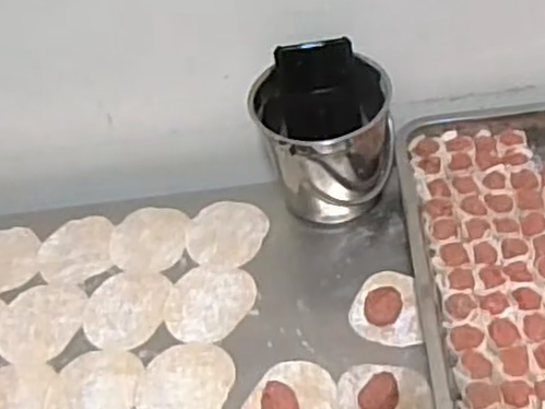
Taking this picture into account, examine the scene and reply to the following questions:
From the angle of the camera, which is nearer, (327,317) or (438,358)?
(438,358)

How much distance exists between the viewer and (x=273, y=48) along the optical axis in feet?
2.475

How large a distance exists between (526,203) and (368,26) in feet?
0.773

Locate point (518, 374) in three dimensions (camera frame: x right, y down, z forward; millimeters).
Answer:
(200, 139, 605)

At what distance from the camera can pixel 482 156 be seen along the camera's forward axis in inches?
29.88

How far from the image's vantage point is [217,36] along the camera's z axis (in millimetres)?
769

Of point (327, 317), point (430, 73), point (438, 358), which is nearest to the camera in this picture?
point (438, 358)

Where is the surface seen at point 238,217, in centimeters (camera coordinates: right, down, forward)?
(-3.4, 1.3, 80.1)

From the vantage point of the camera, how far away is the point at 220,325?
0.718 m

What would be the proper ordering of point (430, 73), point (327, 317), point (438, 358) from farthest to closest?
1. point (430, 73)
2. point (327, 317)
3. point (438, 358)

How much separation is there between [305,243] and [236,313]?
0.103 m

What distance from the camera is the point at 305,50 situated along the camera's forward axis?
0.737 metres

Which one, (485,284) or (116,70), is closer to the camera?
(485,284)

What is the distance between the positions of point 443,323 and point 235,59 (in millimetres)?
341

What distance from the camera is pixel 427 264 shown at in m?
0.675

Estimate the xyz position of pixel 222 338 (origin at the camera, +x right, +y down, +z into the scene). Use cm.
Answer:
(-4.4, 12.1, 70.8)

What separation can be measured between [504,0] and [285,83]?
23.5 cm

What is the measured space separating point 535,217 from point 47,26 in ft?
1.679

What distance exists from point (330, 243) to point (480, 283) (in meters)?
0.166

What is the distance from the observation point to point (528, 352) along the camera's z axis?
2.019ft

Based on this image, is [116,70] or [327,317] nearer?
[327,317]

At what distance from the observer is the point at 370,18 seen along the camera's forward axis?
2.440 ft

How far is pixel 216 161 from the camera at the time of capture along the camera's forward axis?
0.869 meters
